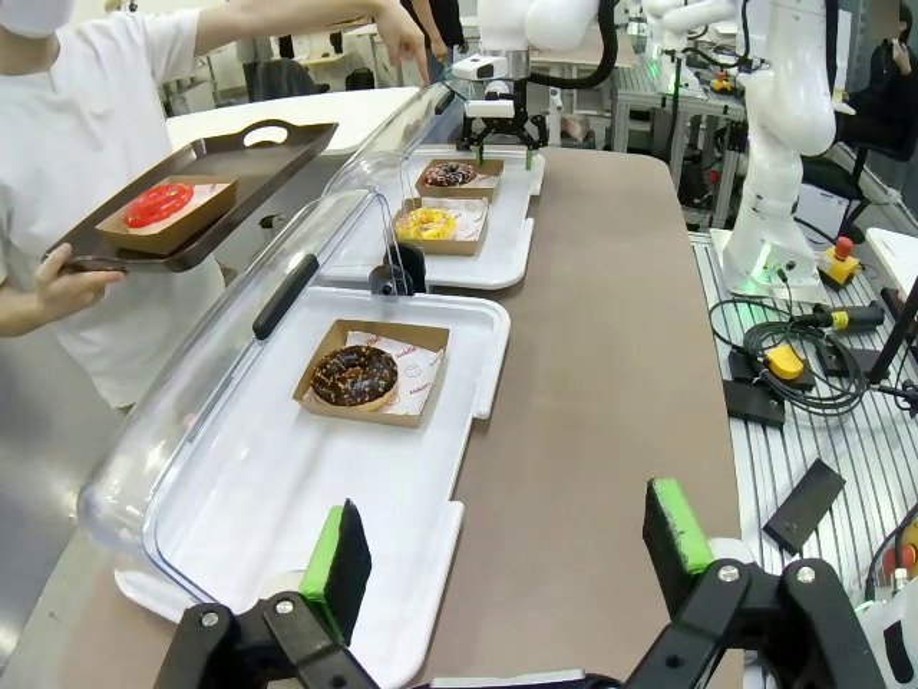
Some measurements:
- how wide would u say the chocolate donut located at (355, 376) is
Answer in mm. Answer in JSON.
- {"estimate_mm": 90}
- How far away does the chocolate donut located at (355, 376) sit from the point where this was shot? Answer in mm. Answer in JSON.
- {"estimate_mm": 539}
